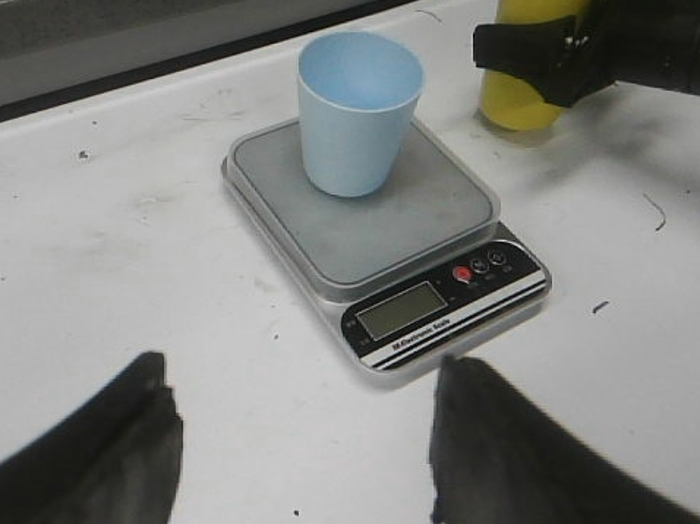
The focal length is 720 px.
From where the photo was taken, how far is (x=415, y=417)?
0.411 metres

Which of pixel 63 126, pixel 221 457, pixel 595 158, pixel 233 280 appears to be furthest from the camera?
pixel 595 158

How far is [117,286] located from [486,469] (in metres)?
0.383

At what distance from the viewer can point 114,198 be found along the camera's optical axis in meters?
0.490

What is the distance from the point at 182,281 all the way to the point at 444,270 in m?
0.166

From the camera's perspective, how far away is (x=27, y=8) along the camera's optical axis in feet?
1.541

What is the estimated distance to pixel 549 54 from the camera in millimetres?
458

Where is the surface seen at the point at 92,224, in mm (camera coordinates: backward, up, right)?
(-474, 25, -172)

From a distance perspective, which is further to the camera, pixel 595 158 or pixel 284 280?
pixel 595 158

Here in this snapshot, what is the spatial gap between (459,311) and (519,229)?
0.357 feet

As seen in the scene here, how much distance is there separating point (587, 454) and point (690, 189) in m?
0.531

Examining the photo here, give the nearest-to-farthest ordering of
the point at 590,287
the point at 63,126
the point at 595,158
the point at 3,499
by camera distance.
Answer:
the point at 3,499, the point at 590,287, the point at 63,126, the point at 595,158

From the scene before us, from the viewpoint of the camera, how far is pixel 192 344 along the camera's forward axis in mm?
424

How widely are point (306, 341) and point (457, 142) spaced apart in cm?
22.4

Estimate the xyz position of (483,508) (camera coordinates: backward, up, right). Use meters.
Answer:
(-0.100, -0.033, 0.018)

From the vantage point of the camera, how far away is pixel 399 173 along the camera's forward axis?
1.583ft

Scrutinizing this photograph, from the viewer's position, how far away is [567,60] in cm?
45.8

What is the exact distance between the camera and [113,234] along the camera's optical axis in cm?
47.0

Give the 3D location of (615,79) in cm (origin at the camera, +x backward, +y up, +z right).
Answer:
(-48.8, 12.2, 17.7)

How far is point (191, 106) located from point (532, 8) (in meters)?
0.263

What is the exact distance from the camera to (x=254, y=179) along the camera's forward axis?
1.525 feet

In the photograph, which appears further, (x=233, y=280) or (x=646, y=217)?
(x=646, y=217)

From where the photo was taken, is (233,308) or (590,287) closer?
(233,308)
